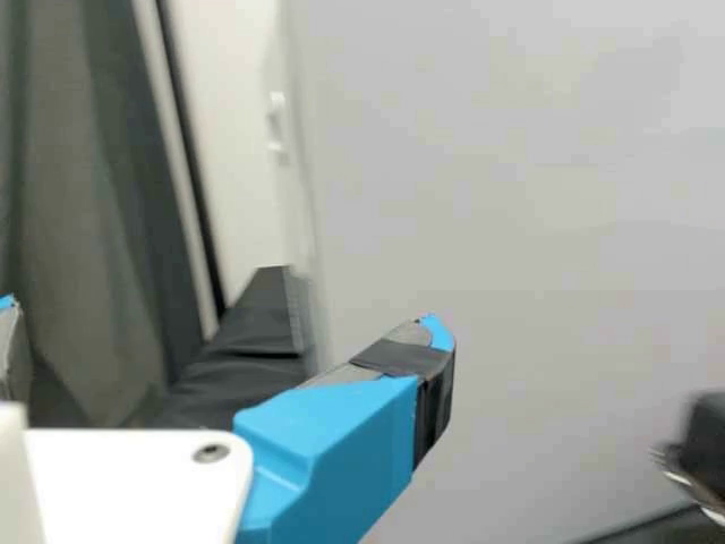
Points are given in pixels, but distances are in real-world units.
[request] Report the point-to-point distance between pixel [111, 241] and pixel [329, 65].
[reply] 37.1 inches
[request] What is the true 3D distance from pixel [502, 474] to pixel [32, 172]?
[reply] 39.2 inches
[request] How far back from the lens is pixel [329, 65]?
[reply] 8.2 inches
